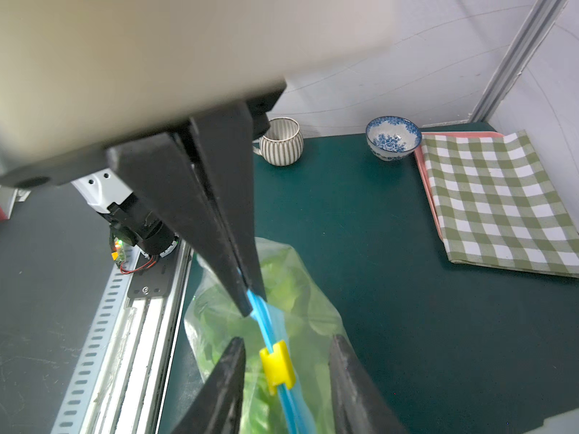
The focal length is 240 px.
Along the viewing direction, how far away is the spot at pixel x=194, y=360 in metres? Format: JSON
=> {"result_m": 0.374}
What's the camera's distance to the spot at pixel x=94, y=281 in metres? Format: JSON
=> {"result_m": 0.445}
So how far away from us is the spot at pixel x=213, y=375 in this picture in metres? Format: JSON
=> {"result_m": 0.075}
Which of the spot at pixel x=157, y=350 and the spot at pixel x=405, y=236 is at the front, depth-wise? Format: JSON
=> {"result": "spot at pixel x=157, y=350"}
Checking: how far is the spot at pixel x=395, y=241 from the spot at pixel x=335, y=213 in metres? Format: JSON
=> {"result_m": 0.126}
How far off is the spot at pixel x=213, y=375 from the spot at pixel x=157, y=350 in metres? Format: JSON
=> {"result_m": 0.385}
